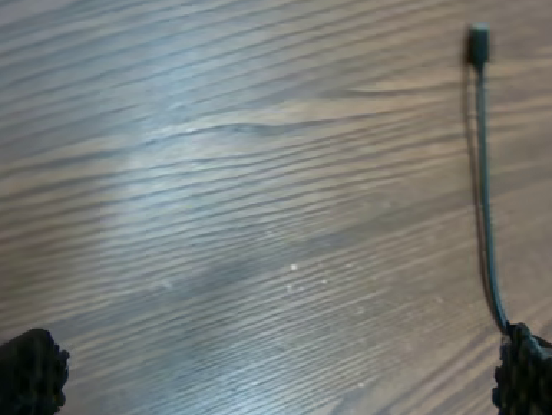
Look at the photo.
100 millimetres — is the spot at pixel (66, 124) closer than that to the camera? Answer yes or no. No
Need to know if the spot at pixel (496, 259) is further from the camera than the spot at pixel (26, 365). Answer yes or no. Yes
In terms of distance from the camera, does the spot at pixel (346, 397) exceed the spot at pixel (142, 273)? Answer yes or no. Yes
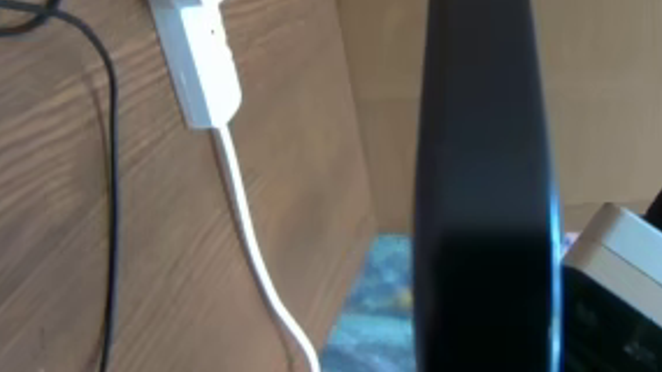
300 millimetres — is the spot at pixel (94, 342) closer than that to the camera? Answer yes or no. No
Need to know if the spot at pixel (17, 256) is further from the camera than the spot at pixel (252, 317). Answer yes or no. No
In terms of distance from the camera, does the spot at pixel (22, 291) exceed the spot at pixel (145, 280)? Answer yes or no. No
